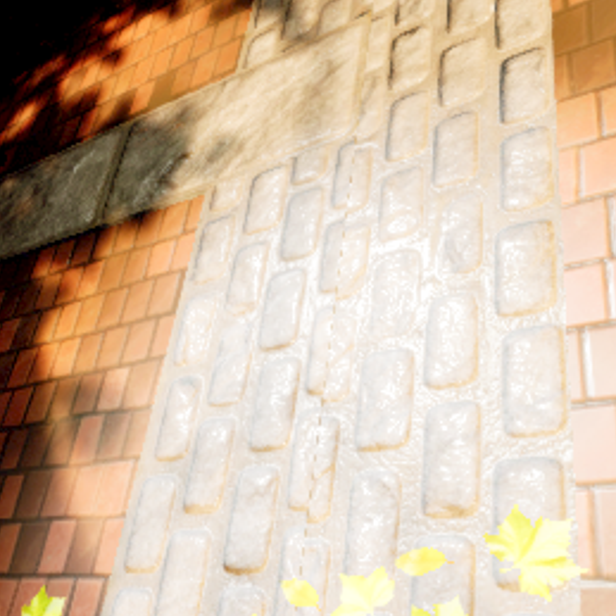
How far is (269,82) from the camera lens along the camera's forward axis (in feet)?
10.4

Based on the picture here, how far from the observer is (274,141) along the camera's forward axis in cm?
293

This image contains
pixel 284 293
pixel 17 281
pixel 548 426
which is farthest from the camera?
pixel 17 281

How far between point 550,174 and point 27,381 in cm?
203

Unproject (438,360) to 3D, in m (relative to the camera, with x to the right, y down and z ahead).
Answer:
(0.33, 0.14, 2.01)

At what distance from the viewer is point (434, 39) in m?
2.77

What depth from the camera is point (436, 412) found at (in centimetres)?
192

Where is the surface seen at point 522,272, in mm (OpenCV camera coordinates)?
(536, -83, 2040)

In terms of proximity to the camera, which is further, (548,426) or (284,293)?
(284,293)

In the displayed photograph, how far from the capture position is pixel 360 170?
2.59 m

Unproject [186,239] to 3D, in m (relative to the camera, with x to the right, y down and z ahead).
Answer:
(-0.48, -0.26, 2.91)

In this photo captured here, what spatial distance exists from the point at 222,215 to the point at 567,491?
1637 millimetres

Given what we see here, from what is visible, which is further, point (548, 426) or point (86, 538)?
point (86, 538)

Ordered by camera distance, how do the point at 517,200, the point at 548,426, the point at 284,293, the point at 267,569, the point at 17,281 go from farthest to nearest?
the point at 17,281 → the point at 284,293 → the point at 517,200 → the point at 267,569 → the point at 548,426

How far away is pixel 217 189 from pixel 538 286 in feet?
4.57

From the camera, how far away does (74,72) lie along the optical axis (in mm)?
4395

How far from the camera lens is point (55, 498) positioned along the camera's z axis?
2.47m

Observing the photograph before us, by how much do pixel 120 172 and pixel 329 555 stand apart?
2191 millimetres

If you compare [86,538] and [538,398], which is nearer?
[538,398]

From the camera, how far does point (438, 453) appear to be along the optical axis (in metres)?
1.86

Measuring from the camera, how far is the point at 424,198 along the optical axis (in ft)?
7.75

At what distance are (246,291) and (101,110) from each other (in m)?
1.91

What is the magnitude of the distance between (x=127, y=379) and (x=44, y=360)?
0.53 meters
